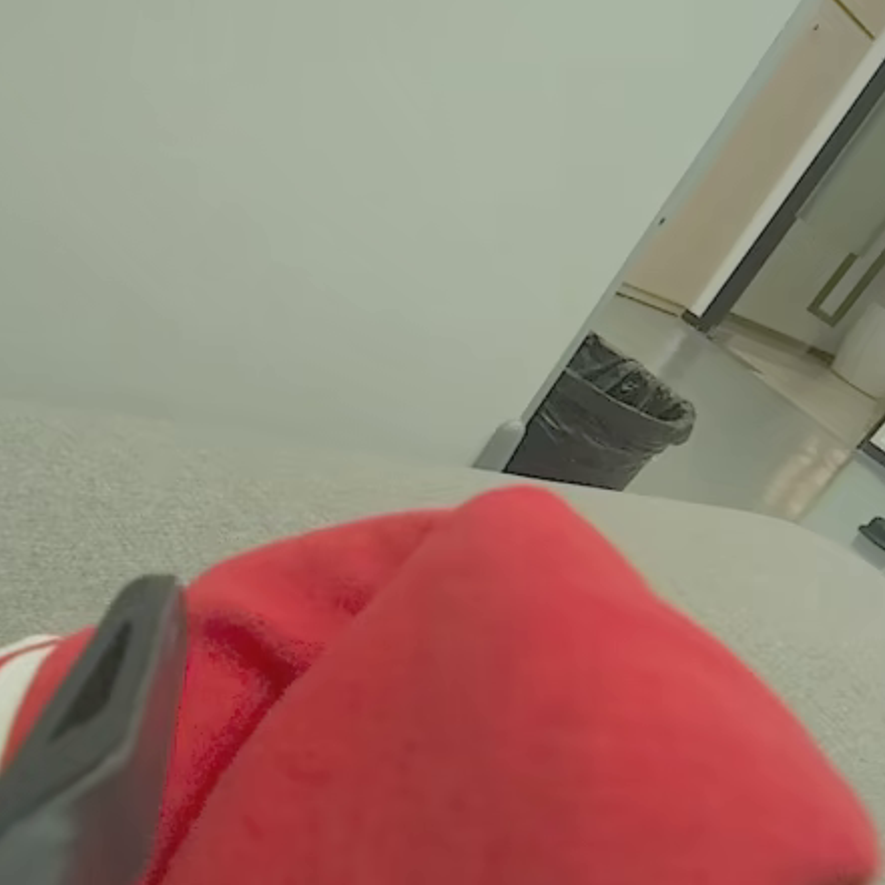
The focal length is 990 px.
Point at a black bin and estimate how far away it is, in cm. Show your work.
Position in the image: (611, 414)
Endpoints: (546, 399), (644, 464)
Size in the image = sqrt((644 - 546)^2 + (464 - 399)^2) = 118 px
True size: about 14.5 cm
Depth = focal length * true size / size in the image = 990 * 14.5 / 118 = 121.7 cm
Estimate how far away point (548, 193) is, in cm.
91.7
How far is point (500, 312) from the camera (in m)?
0.991
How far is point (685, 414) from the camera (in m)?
1.222
